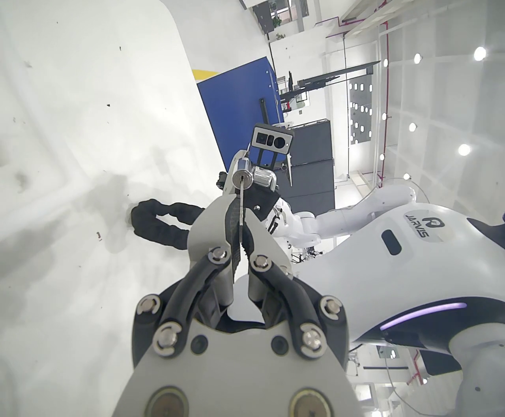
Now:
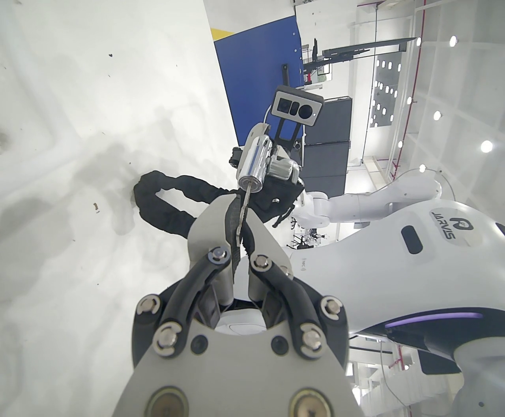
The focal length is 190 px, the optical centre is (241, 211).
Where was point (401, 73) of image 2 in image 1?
[373, 92]
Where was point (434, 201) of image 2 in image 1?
[408, 205]
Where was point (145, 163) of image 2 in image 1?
[142, 194]
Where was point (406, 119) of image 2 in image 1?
[383, 133]
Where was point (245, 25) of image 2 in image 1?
[226, 65]
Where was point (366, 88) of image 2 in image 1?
[342, 109]
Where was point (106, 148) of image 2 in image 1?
[107, 184]
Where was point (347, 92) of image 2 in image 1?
[325, 115]
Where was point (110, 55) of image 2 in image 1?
[108, 105]
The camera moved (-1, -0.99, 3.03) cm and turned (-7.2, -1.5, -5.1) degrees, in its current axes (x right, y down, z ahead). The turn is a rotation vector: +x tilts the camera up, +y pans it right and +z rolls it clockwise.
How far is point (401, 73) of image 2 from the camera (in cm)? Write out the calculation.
In image 1: (373, 92)
Lens distortion: too large to triangulate
Estimated depth ~ 472.2 cm
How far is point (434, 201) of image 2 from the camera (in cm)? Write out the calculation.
In image 1: (408, 205)
Lens distortion: too large to triangulate
Estimated depth ~ 36.2 cm
